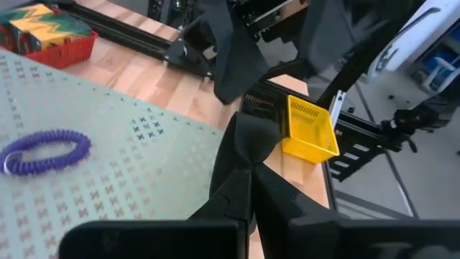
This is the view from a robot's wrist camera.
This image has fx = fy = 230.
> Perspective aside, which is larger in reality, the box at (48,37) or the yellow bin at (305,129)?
yellow bin
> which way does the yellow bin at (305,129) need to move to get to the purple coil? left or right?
left
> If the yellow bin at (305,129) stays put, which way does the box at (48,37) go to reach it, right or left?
right
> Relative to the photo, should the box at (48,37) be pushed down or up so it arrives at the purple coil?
down
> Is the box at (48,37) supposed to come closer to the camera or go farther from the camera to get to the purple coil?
closer
